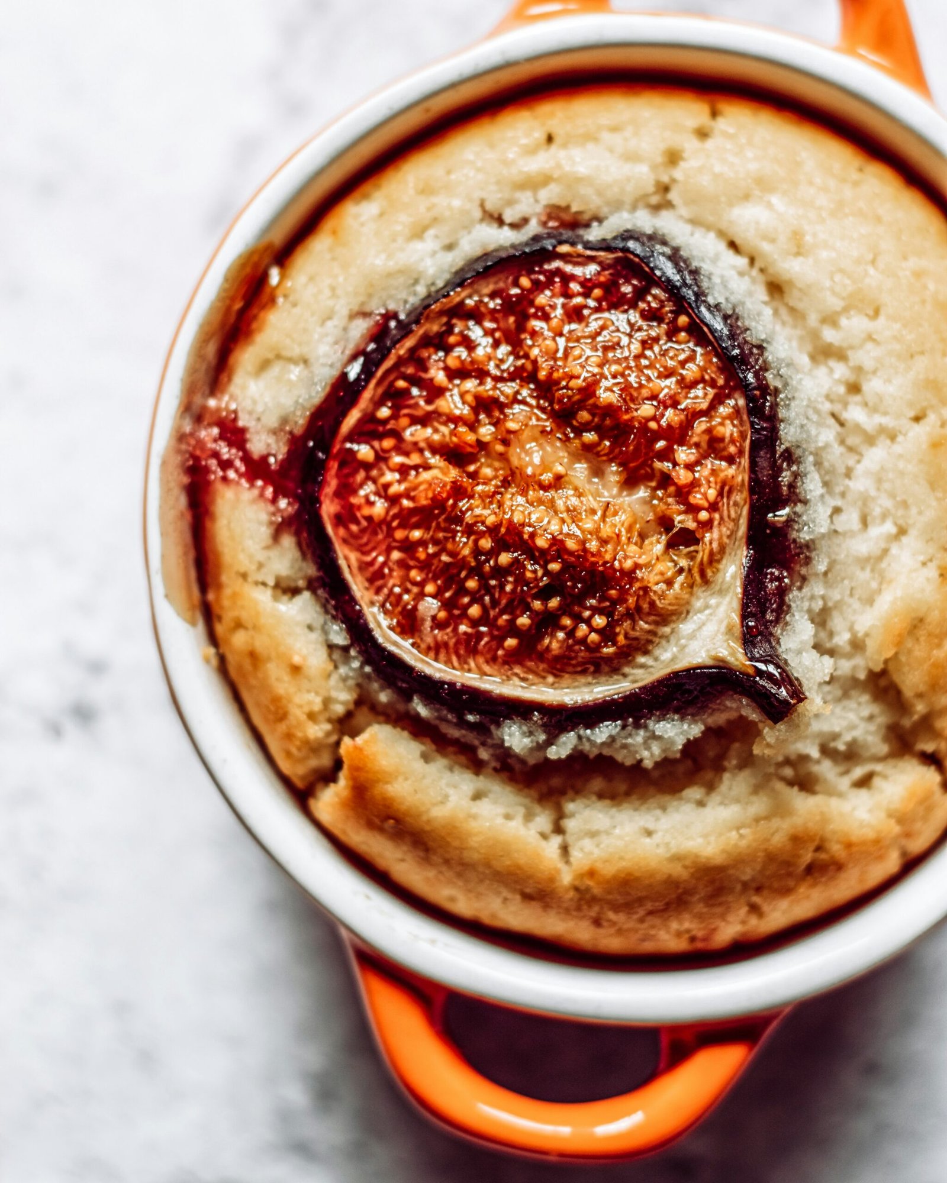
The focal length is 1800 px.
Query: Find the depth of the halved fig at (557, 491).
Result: The depth is 17.2cm.
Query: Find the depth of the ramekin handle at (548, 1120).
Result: The depth is 18.6cm.
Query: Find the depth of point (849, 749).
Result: The depth is 18.0cm.
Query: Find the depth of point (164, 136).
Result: The depth is 22.7cm.
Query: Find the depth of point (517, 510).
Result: The depth is 17.1cm.
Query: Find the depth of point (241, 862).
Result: The depth is 22.7cm.
